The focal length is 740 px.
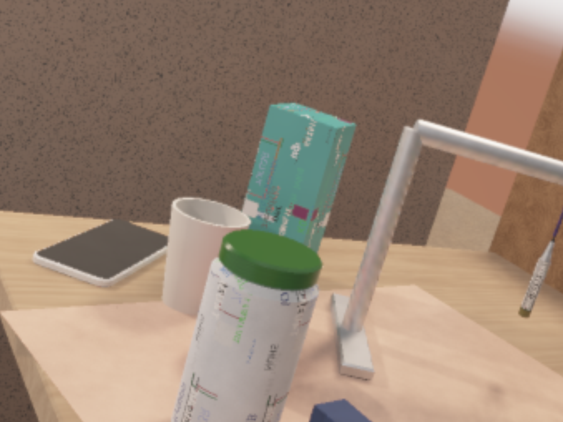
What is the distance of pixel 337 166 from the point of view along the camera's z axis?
0.76m

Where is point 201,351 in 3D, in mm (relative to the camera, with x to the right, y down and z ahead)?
(-49, 87, 462)

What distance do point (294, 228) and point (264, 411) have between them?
0.981 ft

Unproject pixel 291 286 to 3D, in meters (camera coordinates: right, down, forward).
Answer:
(0.006, 0.045, 0.443)

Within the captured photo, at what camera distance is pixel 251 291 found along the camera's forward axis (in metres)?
0.44

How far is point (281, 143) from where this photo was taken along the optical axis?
73.4cm

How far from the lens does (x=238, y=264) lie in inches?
17.42

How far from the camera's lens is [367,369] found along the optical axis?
62.9cm

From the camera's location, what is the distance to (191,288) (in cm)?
66.0

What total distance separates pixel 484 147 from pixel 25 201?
0.61 meters

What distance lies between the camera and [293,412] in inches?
21.79

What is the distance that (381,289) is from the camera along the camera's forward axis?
863 millimetres
